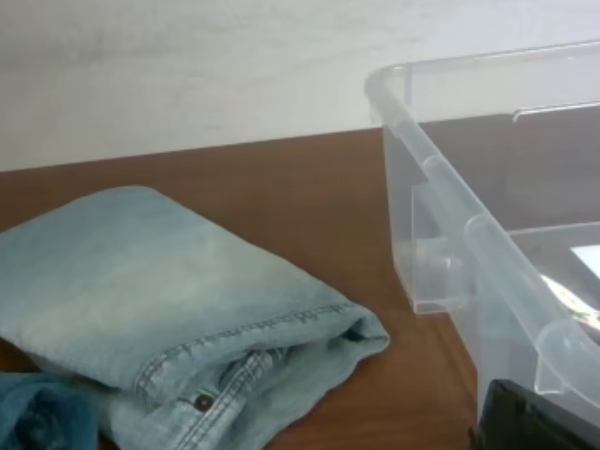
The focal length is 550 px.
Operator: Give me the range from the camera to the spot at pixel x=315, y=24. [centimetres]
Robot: ~57.3 cm
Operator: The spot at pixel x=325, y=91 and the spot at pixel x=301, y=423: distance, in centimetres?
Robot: ~40.3 cm
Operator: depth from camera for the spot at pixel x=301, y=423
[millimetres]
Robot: ~296 mm
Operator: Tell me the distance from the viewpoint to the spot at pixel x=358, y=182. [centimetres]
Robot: ~52.4 cm
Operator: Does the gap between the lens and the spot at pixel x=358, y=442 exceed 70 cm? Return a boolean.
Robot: false
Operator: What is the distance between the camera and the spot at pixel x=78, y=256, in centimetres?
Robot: ~35.1 cm
